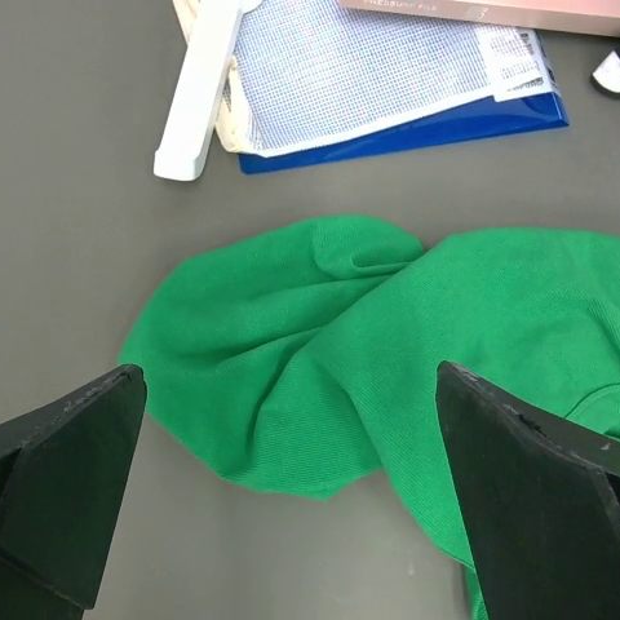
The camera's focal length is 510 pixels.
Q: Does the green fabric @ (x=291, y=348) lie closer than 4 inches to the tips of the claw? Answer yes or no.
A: no
